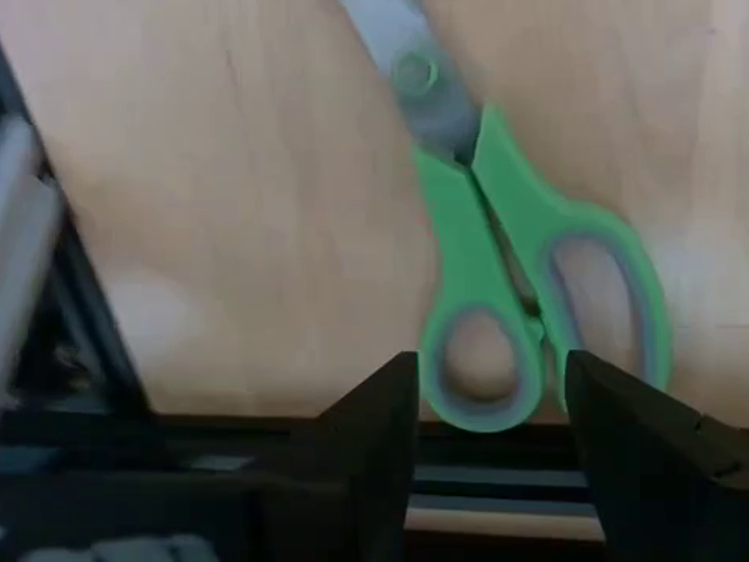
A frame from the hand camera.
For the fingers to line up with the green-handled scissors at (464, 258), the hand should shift 0.4 centimeters to the left.
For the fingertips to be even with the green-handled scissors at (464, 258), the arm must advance 3.6 centimeters.
